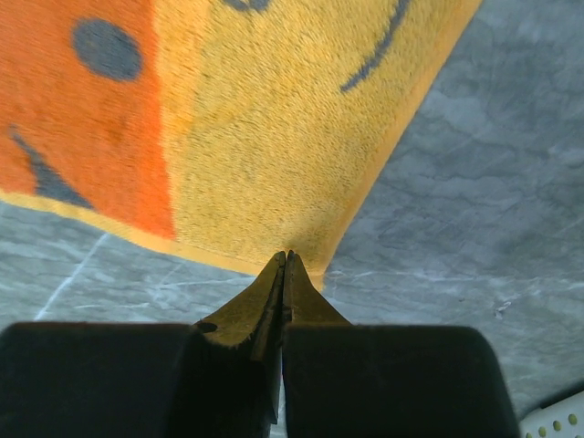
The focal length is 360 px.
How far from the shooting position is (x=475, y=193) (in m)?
0.133

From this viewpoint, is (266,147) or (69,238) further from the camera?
(69,238)

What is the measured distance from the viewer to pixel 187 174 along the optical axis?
0.136 metres

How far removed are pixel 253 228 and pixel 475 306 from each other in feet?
0.377

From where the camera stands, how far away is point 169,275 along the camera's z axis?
176mm

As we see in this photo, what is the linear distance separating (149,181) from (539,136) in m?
0.139

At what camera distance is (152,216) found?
0.150 metres

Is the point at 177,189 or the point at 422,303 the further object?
the point at 422,303

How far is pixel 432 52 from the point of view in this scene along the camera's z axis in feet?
0.337

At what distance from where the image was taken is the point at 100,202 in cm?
14.8

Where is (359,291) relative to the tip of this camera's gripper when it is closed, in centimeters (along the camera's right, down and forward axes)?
(3.5, 1.7, 2.4)

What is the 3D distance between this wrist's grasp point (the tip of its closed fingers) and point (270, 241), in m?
0.012

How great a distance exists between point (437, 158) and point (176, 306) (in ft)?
0.489

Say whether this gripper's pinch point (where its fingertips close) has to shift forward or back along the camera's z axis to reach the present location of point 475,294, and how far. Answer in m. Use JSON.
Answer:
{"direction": "forward", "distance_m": 0.019}

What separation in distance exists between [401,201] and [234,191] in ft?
0.211

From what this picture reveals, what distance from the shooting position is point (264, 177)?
134 millimetres

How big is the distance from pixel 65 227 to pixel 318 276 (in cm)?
11.7

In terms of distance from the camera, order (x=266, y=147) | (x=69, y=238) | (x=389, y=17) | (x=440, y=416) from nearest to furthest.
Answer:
1. (x=440, y=416)
2. (x=389, y=17)
3. (x=266, y=147)
4. (x=69, y=238)

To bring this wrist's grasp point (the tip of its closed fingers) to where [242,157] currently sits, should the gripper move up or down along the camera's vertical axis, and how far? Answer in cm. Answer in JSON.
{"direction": "up", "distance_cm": 4.0}

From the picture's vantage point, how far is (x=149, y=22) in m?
0.102

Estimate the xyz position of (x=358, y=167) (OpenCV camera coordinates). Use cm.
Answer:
(2.1, -1.8, 12.9)

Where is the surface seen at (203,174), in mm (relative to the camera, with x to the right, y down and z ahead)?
(-36, -16, 136)

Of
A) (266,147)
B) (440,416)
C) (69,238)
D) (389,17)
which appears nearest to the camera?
(440,416)

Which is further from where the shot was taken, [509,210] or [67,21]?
[509,210]

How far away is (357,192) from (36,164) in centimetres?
12.4

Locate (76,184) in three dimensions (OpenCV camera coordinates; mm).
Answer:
(-90, -13, 143)

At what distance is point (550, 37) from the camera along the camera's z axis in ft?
0.322
